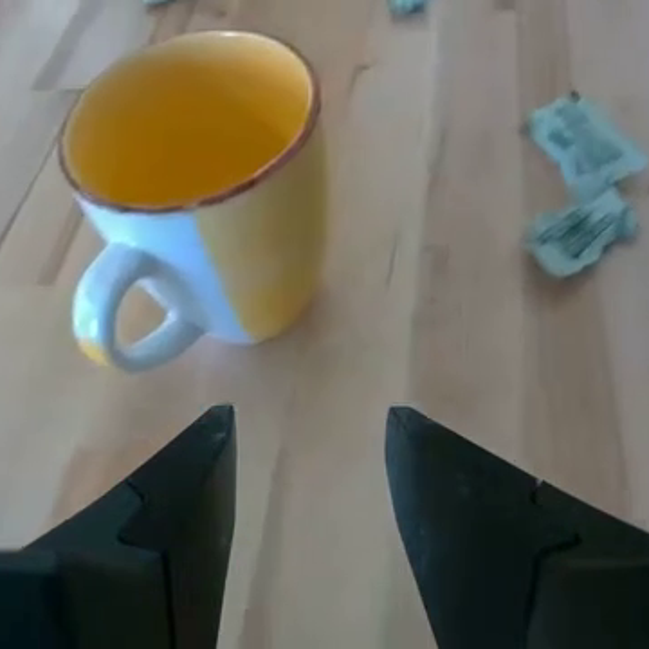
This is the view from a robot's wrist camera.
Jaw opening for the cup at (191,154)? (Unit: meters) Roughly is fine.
The width of the cup at (191,154) is 0.08 meters.
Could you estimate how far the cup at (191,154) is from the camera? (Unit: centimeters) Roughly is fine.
The cup at (191,154) appears at a camera distance of 23 centimeters.
